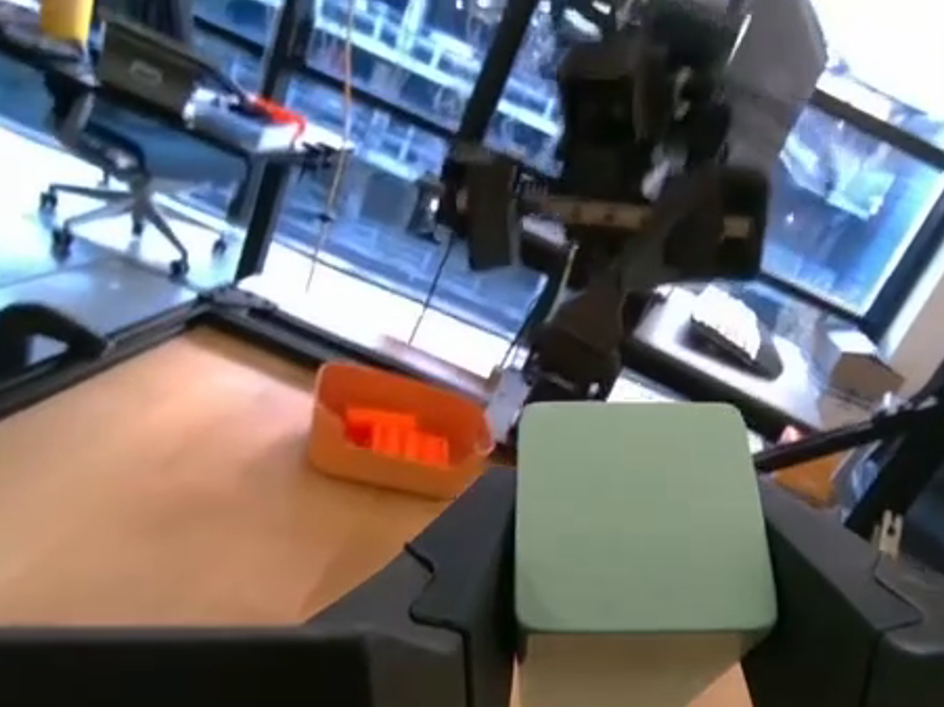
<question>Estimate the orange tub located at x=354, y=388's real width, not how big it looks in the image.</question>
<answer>Approx. 15 centimetres.</answer>
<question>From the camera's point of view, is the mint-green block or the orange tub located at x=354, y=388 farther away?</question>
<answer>The orange tub.</answer>
